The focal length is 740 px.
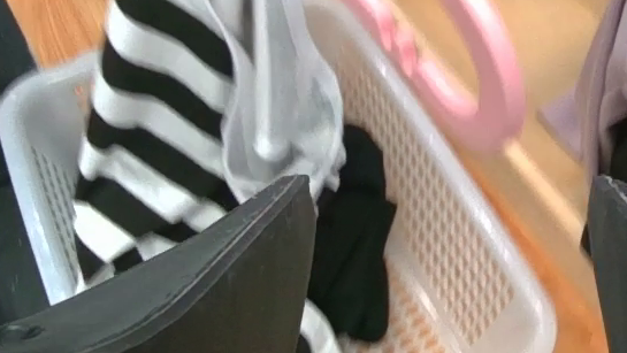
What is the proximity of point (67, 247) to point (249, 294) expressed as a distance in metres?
0.432

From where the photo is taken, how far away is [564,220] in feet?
1.845

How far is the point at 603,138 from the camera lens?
0.474 meters

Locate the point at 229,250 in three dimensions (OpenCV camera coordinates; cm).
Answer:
(-1.1, 1.0, 10.6)

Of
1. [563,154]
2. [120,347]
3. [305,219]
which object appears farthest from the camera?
[563,154]

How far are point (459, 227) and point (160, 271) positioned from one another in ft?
1.450

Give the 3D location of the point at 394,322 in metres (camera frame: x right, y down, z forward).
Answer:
(0.063, 0.109, 0.570)

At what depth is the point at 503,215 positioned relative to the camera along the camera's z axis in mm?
619

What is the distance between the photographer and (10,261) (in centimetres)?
60.2

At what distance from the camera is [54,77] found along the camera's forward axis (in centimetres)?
56.1

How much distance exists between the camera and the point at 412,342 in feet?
1.846

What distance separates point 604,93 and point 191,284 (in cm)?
40.1

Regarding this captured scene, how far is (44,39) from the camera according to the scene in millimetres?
716

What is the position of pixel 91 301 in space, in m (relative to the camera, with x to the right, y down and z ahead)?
(-0.024, 0.014, 0.092)

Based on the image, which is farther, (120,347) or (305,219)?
(305,219)

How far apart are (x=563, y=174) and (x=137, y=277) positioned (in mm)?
587

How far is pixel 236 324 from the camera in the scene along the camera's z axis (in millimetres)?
102

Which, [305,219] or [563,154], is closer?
[305,219]

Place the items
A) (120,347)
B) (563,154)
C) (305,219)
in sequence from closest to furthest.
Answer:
(120,347), (305,219), (563,154)

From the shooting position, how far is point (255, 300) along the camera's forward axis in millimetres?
111

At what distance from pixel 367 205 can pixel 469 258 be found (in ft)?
0.269

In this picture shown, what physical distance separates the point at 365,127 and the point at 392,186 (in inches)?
2.17
